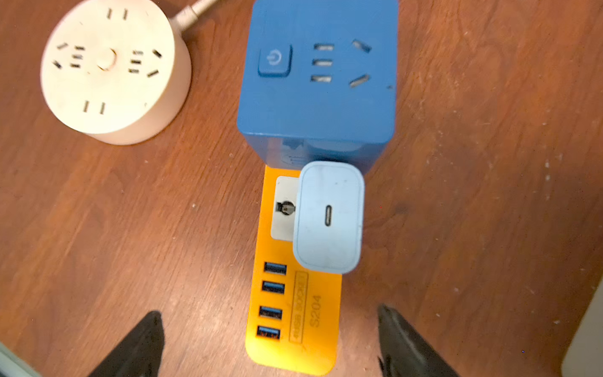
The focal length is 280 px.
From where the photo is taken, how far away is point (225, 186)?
196 mm

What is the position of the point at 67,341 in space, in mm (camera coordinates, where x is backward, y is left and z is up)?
(-187, 160, -97)

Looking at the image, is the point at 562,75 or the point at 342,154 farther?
the point at 562,75

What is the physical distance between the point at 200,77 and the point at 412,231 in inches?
7.07

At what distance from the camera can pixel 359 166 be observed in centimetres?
13.8

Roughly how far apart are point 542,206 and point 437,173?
6.3cm

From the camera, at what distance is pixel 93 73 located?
176 mm

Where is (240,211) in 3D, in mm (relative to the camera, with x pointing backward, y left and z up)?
(-194, 43, -14)

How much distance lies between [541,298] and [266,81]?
197 mm

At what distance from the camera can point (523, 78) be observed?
0.20 m

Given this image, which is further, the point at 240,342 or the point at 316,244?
the point at 240,342

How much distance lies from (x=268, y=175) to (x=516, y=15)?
8.03 inches

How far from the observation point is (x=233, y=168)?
19.7 centimetres

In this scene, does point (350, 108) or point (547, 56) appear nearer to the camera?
point (350, 108)

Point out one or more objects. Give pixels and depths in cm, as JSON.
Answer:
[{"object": "orange socket strip", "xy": [314, 311], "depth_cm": 15.9}, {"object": "pale blue plug", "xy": [328, 217], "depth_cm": 12.2}]

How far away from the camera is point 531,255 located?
0.619 ft

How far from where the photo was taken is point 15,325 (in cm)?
18.8

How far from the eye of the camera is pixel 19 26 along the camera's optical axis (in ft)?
0.69
